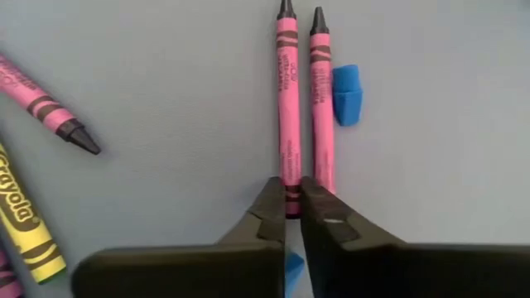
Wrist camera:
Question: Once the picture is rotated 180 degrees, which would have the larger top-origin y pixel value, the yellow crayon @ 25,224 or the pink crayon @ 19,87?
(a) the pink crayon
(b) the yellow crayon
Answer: a

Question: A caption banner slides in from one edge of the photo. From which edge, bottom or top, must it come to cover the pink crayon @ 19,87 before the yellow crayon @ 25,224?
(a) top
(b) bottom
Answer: a

